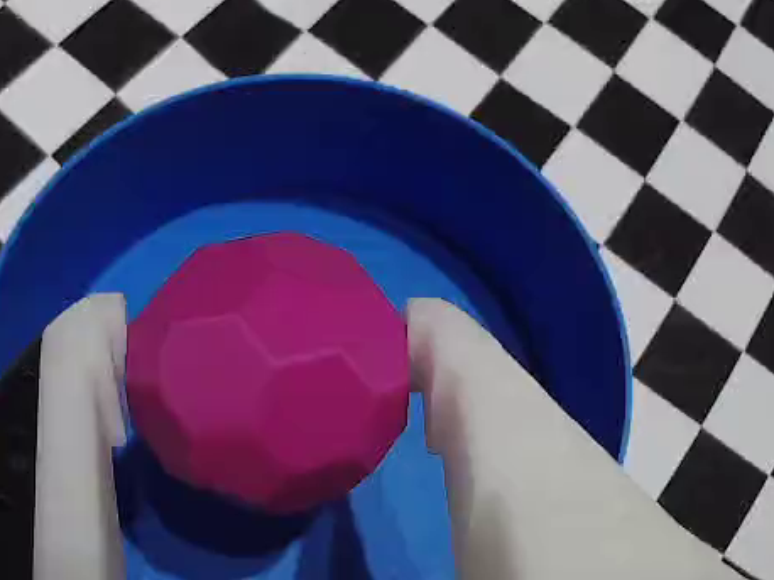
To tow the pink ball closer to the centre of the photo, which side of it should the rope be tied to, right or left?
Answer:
right
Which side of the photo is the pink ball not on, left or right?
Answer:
right
